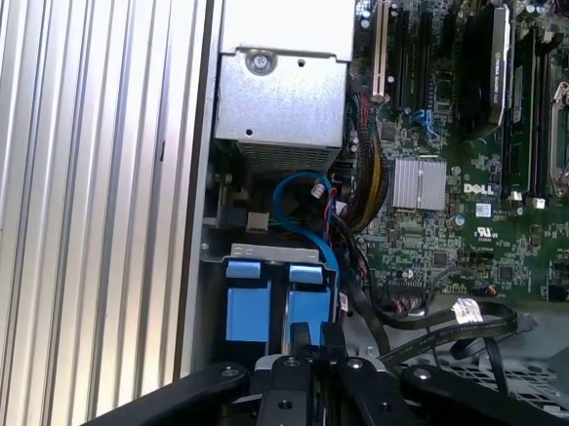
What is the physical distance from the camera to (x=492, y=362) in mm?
256

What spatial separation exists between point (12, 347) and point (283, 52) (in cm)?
35.2

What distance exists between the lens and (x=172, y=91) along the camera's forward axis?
362mm

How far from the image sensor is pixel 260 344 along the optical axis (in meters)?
0.198

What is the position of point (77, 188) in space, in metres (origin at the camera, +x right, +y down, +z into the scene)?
(-0.190, -0.022, 0.353)

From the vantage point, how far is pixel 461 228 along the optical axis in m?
0.328

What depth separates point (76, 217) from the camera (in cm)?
35.1

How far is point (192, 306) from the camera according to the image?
0.590 feet

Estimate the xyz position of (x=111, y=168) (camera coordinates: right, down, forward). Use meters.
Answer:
(-0.159, -0.041, 0.355)

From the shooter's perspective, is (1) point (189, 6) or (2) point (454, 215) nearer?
(2) point (454, 215)

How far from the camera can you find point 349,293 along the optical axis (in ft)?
0.750

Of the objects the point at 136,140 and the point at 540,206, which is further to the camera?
the point at 136,140

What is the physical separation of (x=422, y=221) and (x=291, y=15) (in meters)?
0.208

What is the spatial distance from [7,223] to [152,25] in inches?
8.99

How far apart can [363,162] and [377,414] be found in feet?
0.616

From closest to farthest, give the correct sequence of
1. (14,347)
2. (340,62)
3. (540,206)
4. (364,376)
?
(364,376)
(340,62)
(540,206)
(14,347)

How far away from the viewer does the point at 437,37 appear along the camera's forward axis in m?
0.338

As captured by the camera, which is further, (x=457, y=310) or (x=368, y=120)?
(x=368, y=120)

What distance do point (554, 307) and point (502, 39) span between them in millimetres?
230

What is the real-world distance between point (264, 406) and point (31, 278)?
1.123 ft

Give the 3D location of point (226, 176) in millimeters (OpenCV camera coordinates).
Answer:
(-32, -20, 212)

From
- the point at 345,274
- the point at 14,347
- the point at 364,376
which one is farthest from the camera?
the point at 14,347

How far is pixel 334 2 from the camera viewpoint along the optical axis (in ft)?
0.630
